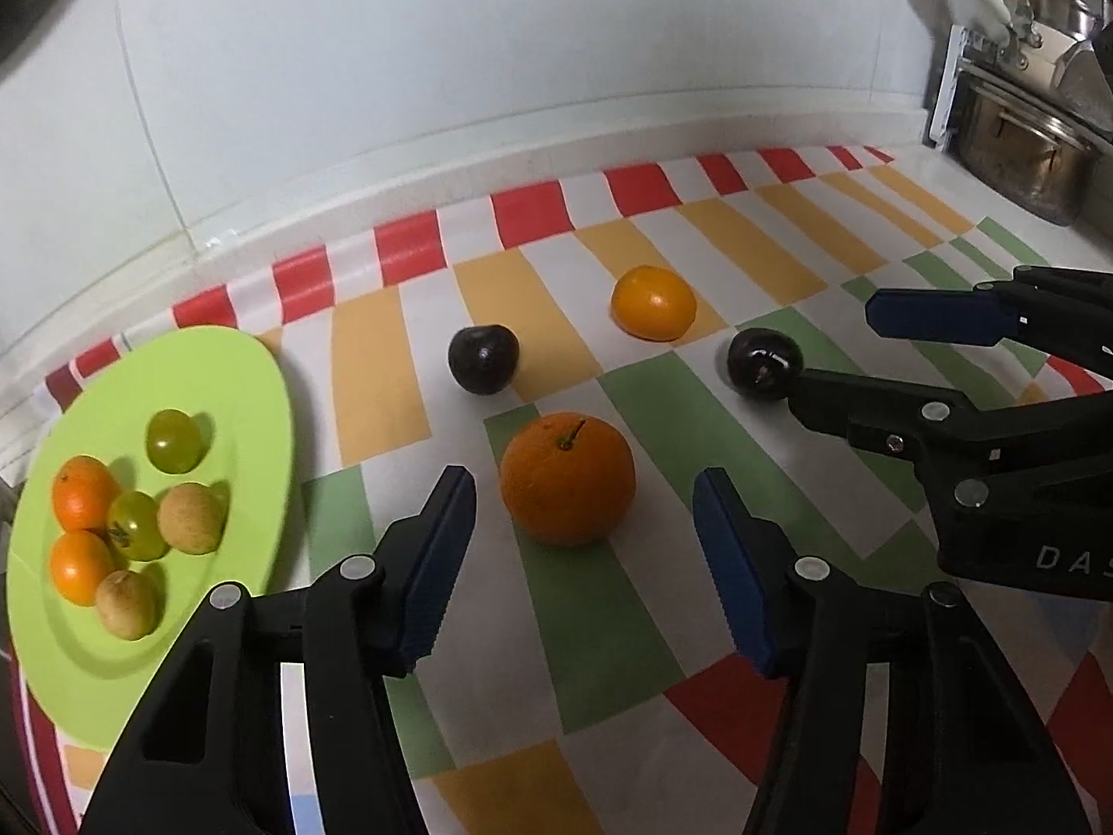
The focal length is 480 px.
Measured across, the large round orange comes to 39 millimeters.
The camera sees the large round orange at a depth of 124 millimeters.
